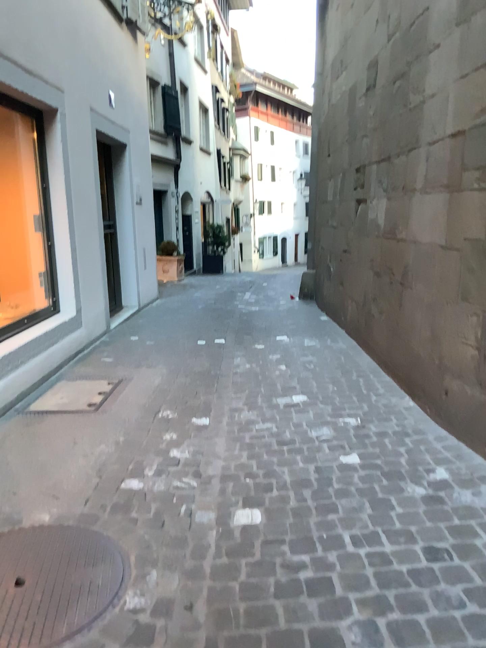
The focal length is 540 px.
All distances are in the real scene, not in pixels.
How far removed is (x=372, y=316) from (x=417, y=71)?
1.87m

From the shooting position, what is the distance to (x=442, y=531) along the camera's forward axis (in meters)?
2.02

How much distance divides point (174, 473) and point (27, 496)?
0.66 m

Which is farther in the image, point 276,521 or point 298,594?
point 276,521

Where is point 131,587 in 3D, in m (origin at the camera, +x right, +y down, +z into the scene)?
(-0.37, 0.91, 1.81)

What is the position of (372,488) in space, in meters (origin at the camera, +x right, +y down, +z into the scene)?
(0.57, 0.75, 2.35)

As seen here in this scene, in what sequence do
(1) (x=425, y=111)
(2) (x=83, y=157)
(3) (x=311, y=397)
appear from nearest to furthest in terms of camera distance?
(1) (x=425, y=111)
(3) (x=311, y=397)
(2) (x=83, y=157)

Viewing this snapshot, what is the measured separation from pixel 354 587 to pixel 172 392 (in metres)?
2.25

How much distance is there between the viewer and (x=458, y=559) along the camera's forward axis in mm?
1862

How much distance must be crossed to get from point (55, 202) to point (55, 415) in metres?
2.01

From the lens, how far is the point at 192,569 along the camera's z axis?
1.89 m

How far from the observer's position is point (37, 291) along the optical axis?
472 cm

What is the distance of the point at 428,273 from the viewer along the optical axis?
3.19 meters

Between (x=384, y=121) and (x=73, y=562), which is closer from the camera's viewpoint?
(x=73, y=562)

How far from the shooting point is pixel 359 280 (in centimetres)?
489

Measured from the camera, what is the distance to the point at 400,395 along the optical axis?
140 inches

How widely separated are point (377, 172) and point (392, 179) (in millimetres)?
505

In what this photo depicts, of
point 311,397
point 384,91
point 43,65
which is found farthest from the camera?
point 384,91

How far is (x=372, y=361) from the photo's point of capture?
439 centimetres

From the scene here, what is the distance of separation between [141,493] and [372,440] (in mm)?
1235

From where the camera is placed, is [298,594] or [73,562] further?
[73,562]

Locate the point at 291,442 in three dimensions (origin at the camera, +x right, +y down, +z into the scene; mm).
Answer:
(265, 680, 2887)

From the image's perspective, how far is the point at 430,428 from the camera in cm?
298
